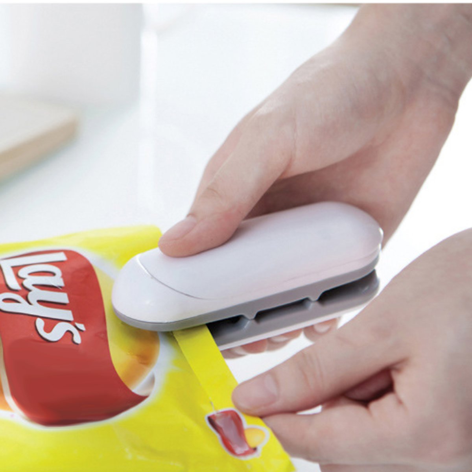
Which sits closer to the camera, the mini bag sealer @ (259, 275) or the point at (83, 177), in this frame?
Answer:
mini bag sealer @ (259, 275)
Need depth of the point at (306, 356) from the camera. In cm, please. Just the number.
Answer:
35.1
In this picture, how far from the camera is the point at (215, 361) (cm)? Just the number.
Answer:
37.0
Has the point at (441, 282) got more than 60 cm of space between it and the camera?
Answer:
No
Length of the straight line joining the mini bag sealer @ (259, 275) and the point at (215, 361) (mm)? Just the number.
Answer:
39
